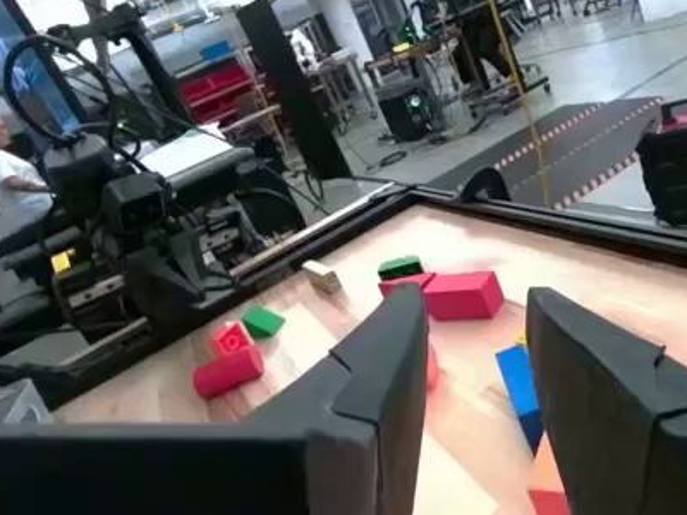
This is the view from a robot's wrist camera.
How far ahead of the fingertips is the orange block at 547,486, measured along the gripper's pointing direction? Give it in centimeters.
That'd be 10.4 cm.
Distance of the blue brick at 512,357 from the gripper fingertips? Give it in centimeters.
Something like 26.1 cm.
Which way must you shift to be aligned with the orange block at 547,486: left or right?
Looks like right.
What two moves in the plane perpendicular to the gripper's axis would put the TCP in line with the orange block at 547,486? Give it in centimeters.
Shift 4.5 cm to the right and 15.7 cm down.
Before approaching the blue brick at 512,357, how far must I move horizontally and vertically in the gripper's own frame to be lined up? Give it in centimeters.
To line the gripper up with the blue brick at 512,357 in its own frame, it should move 4.3 cm to the right and 15.6 cm down.
